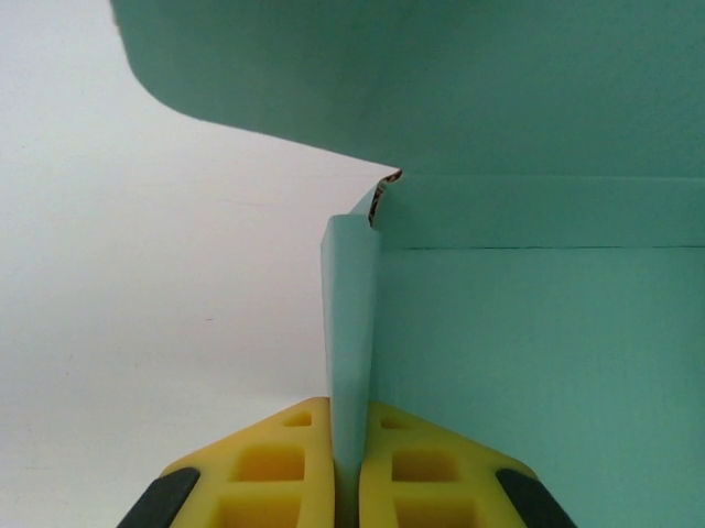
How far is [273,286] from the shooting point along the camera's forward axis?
9.42 inches

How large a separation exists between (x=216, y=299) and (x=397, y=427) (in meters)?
0.177

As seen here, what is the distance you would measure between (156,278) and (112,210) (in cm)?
5.5

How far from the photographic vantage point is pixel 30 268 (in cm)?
24.5

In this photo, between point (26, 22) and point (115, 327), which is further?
point (26, 22)

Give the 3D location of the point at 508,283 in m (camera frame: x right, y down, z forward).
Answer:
(0.059, 0.007, 0.160)

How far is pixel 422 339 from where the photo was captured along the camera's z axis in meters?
0.150

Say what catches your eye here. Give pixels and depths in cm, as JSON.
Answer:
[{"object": "box", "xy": [529, 364], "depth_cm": 15.1}]

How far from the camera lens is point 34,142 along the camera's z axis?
277 millimetres

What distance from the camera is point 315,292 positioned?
23.8 cm

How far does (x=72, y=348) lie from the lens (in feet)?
0.749

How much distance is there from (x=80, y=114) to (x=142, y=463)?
0.738ft

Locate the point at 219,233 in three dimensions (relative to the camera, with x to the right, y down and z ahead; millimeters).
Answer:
(-75, -18, 251)

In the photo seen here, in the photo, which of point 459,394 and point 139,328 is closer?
point 459,394

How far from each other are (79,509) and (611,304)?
250 mm

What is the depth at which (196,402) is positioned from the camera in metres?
0.218

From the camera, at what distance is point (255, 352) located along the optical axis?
22.7 cm

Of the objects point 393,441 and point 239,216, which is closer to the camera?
point 393,441
